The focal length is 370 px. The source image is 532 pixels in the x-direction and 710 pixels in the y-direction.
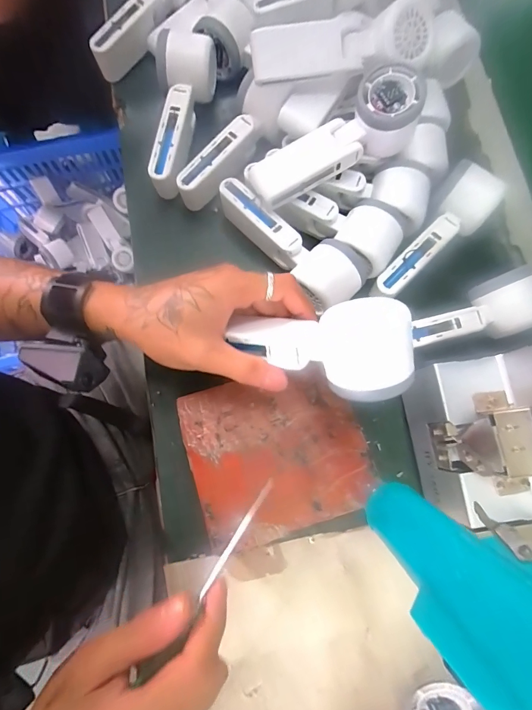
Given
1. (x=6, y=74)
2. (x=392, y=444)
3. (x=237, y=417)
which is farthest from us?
(x=6, y=74)

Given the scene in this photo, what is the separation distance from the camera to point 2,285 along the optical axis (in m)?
0.286

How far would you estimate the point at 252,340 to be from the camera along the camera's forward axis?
10.79 inches

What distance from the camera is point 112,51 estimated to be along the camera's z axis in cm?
38.9

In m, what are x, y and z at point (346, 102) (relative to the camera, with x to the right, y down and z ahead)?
(0.082, -0.257, 0.374)

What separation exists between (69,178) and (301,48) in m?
0.715

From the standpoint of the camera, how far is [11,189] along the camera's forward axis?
0.820 metres

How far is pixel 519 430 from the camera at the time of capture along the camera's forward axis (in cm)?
25.0

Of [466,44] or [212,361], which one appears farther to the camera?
[466,44]

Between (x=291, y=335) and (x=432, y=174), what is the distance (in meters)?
0.236

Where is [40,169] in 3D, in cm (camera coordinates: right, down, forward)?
(-48.8, -40.0, 79.2)

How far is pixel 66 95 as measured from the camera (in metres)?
0.588

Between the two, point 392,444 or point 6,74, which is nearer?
point 392,444

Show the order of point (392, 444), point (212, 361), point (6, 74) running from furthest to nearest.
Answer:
point (6, 74) > point (392, 444) > point (212, 361)

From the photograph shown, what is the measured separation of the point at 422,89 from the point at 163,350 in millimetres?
306

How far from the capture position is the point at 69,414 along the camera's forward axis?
442mm

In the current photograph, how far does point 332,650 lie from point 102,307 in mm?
336

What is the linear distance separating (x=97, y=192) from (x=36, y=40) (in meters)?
0.419

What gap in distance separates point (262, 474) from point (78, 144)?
793mm

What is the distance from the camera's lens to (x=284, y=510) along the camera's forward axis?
0.966 feet

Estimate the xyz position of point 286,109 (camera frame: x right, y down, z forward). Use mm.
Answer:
(19, -227, 340)

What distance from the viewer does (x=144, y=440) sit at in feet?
1.606
